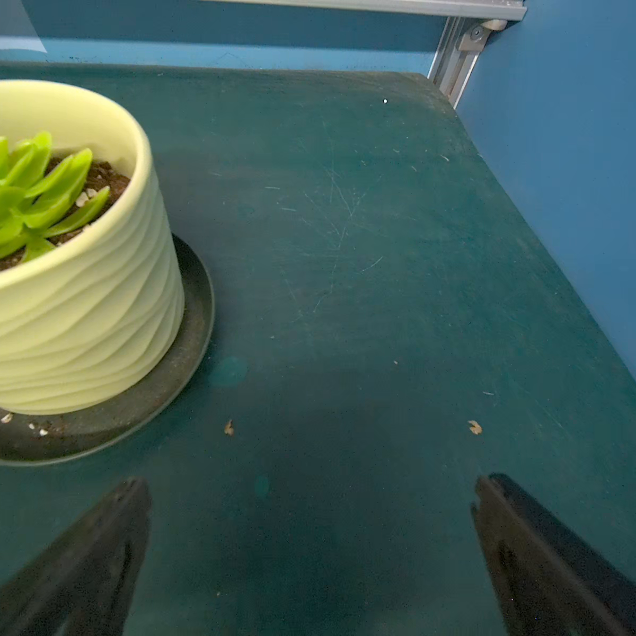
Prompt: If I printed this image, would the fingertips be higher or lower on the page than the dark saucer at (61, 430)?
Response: lower

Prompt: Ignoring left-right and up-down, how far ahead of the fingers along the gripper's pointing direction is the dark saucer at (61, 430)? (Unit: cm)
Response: approximately 6.1 centimeters

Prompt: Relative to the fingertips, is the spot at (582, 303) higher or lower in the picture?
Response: higher

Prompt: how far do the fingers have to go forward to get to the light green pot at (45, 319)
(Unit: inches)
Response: approximately 1.6 inches

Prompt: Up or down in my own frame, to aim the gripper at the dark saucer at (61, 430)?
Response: down

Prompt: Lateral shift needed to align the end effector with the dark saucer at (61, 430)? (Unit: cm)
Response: left by 11.3 centimeters

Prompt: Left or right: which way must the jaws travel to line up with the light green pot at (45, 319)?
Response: left

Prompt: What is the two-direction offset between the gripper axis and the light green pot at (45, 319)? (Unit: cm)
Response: left by 8.6 centimeters, then up by 3.3 centimeters

